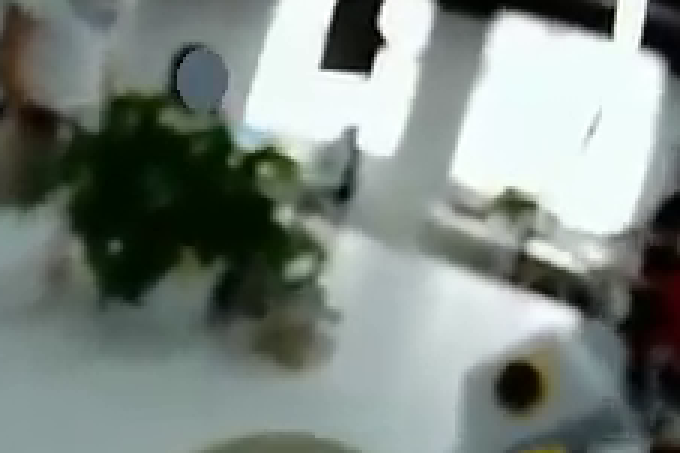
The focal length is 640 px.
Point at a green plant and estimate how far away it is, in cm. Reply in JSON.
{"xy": [163, 196], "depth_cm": 73.0}
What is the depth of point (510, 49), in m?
4.94
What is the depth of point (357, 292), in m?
1.38
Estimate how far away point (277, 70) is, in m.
5.84
